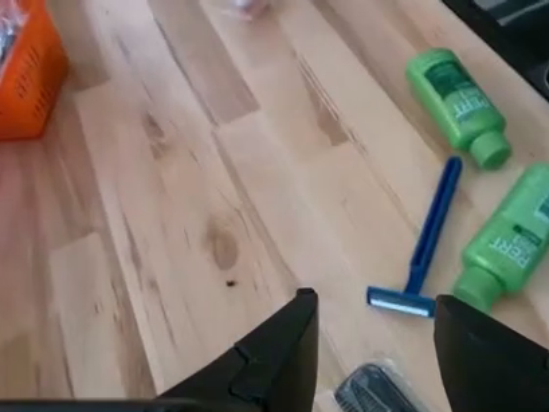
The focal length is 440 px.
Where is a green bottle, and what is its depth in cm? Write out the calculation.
Position in the image: (504, 252)
Edge pixels: (491, 219), (542, 255)
Span in the image = √((542 - 491)² + (255 - 219)²) = 62 px
Physical span ≈ 3.5 cm
Distance = focal length × physical span / span in the image = 440 × 3.5 / 62 = 24.8 cm
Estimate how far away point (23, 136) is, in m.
0.350
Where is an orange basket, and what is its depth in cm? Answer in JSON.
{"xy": [0, 113], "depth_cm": 32.3}
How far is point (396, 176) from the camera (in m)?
0.303
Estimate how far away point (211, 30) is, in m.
0.400
